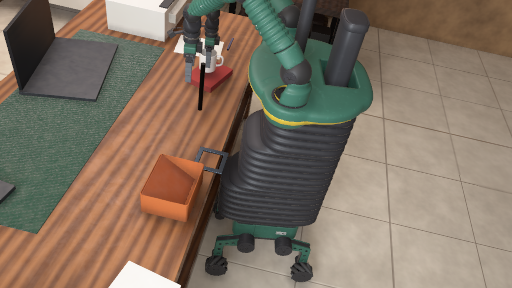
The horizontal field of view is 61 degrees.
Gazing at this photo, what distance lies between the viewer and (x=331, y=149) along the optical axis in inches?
68.93

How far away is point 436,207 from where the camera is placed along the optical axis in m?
2.892

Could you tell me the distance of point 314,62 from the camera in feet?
5.686

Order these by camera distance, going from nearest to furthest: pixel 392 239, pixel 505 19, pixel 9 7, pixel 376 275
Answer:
pixel 376 275, pixel 392 239, pixel 9 7, pixel 505 19

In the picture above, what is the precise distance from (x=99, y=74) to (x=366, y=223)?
1786 millimetres

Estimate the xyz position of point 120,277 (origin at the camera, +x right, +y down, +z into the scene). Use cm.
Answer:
(-43.9, 43.3, 139.6)

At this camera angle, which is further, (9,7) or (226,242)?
(9,7)

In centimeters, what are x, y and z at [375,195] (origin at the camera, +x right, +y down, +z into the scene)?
(80.2, 34.6, 289.1)

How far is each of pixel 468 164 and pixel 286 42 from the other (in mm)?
2467

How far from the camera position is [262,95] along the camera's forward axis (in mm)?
1545

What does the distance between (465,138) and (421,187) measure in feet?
2.678

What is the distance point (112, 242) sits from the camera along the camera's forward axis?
148.8cm

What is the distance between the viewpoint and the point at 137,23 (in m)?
2.435

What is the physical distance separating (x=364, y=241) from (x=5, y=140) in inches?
77.54

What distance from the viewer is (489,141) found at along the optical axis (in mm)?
3524

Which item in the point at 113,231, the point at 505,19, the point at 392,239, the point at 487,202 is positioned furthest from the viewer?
the point at 505,19

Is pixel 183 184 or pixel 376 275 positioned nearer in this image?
pixel 183 184

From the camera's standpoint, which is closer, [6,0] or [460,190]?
[460,190]

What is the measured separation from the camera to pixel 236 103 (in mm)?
2160

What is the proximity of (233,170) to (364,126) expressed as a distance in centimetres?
171.6

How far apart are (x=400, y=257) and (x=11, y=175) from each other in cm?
208.0

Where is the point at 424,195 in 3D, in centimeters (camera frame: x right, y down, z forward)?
(115.8, 35.4, 295.9)

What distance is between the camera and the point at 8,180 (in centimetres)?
160.8
